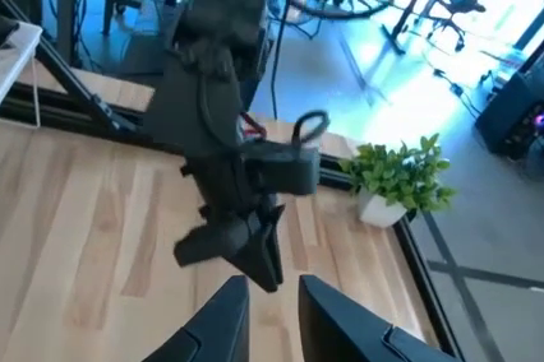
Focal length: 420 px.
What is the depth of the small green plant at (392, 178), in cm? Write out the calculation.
Actual size ≈ 13.1 cm
Opposite edges: (353, 184), (440, 171)
Size in pixels = √((440 - 353)² + (184 - 171)²) = 88 px
Distance from the camera = focal length · actual size / size in pixels = 420 · 13.1 / 88 = 62.5 cm
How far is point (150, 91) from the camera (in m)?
0.787
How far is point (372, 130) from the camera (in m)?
2.874
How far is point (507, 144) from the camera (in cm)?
321.1
